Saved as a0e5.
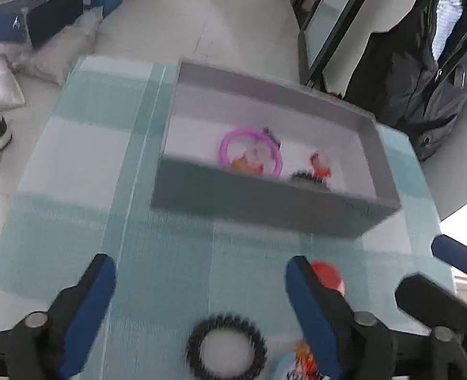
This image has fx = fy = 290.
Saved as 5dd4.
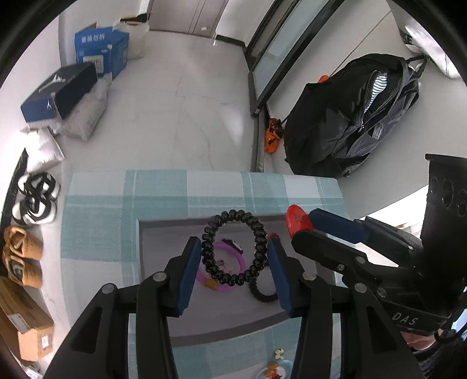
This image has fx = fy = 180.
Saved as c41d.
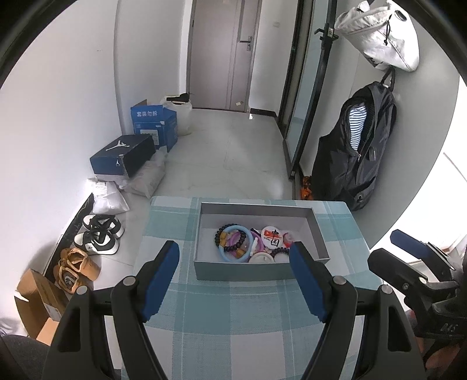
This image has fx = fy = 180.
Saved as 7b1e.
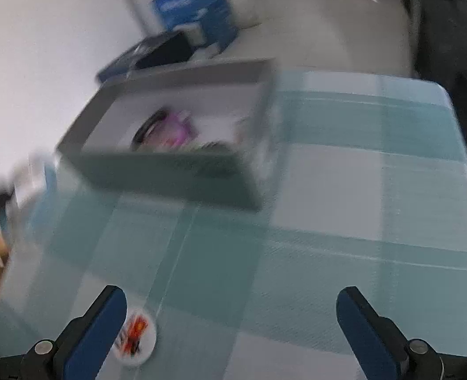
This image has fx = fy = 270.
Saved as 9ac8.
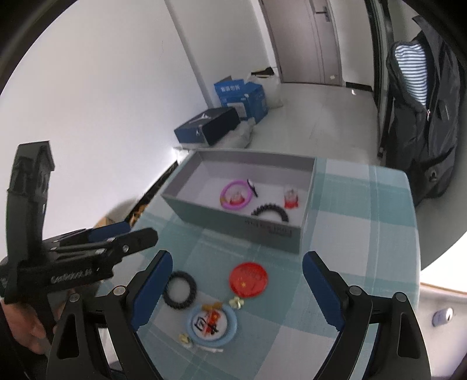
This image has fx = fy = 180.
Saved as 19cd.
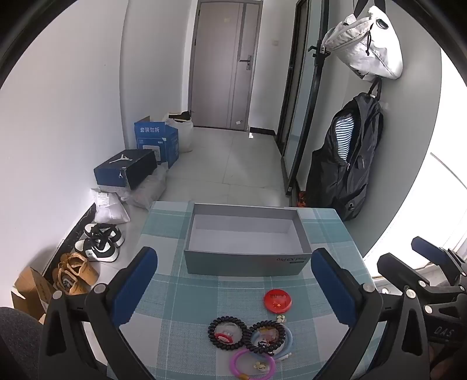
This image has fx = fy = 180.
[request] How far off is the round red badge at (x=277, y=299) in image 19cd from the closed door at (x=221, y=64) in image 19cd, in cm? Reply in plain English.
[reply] Approximately 248.7 centimeters.
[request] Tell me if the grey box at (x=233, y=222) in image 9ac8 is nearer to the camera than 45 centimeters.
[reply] Yep.
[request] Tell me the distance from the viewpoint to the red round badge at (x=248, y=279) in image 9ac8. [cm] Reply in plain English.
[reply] Maybe 18.4 centimeters.
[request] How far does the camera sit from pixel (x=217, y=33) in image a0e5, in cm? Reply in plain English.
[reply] It's about 120.5 centimeters away.
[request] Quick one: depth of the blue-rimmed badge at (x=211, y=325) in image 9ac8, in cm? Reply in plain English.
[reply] Its depth is about 15.8 centimeters.
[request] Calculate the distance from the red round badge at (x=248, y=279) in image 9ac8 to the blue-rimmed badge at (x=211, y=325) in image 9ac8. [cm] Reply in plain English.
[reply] I get 6.5 centimeters.
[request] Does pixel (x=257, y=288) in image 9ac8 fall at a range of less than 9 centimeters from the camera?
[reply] Nope.
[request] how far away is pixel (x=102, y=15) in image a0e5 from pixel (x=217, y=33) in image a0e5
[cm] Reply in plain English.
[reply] 52.5 centimeters or so.
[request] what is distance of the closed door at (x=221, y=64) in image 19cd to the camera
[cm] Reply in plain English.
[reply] It's about 184.0 centimeters away.
